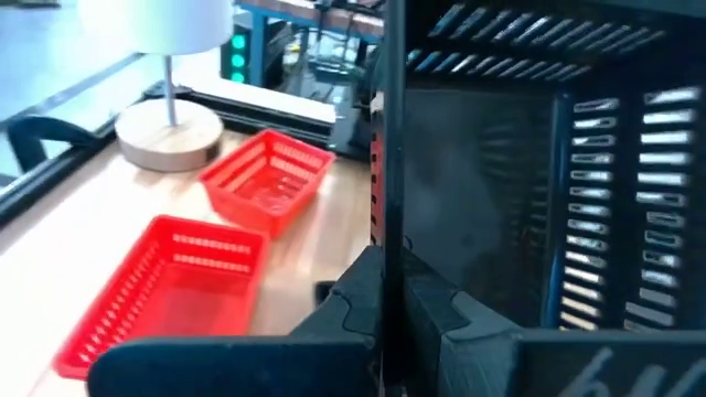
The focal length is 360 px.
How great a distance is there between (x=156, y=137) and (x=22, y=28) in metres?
3.48

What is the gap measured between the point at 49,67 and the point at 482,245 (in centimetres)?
316.3

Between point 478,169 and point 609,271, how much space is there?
3.27 inches

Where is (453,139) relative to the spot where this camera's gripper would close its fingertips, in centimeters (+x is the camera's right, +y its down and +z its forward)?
(4.1, -5.1, 7.6)

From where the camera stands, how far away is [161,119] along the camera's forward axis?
0.54 metres

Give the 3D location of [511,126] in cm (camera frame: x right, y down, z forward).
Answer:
(8.3, -4.0, 19.0)

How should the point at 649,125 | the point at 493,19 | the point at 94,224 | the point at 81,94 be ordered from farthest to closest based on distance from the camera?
the point at 81,94 → the point at 94,224 → the point at 649,125 → the point at 493,19

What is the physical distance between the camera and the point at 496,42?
152mm

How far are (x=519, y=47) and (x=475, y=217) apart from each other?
8.4 cm

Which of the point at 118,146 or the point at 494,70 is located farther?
the point at 118,146

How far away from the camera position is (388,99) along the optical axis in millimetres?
88

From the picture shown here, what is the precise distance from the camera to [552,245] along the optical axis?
0.20 metres

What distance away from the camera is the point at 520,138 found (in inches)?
7.52

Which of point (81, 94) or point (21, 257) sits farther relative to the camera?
point (81, 94)

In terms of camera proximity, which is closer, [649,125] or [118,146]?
[649,125]

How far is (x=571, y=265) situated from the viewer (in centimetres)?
19.4

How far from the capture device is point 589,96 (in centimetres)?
18.4

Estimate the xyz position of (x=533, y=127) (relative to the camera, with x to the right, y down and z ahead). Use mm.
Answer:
(96, -40, 192)

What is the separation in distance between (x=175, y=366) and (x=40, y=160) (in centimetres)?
61.3

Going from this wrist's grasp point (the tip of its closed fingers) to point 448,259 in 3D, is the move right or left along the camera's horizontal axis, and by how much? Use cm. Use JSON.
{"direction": "right", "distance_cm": 3.8}

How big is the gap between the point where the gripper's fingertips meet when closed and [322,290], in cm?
24.8

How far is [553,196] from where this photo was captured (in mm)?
196

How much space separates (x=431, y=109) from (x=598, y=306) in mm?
133

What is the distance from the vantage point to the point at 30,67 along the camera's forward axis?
230.9cm

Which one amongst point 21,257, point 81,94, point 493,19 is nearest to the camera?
point 493,19

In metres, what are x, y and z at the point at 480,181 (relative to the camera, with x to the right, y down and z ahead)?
(0.066, -0.011, 0.189)

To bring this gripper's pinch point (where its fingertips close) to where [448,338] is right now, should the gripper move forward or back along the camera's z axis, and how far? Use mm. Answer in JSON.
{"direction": "back", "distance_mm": 52}
